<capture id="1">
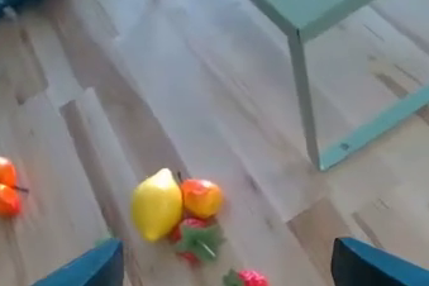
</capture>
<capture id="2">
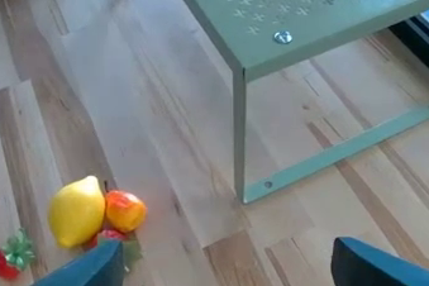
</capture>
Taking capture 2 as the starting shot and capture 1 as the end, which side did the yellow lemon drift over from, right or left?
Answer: left
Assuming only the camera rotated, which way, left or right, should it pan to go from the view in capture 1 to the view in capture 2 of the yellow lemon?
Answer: right
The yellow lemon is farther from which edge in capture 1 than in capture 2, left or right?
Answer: left
